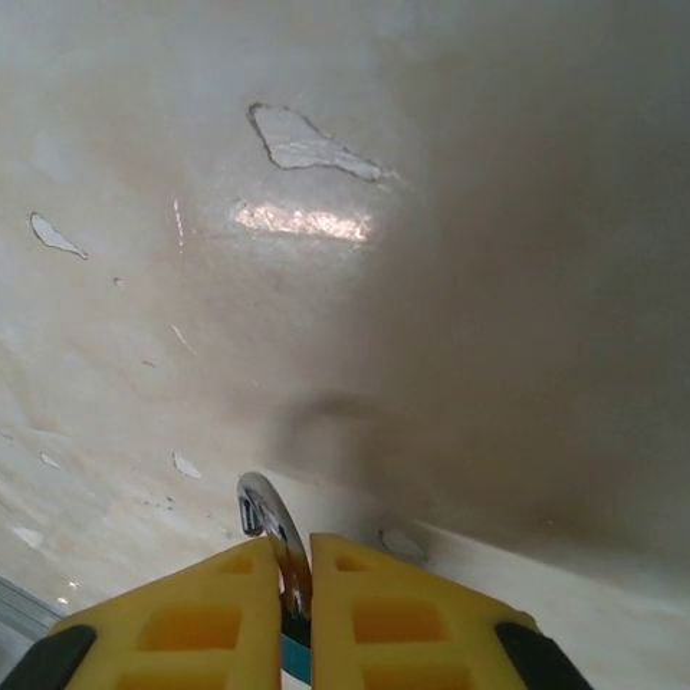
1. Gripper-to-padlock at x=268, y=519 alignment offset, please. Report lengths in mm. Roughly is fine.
left 4 mm, up 9 mm
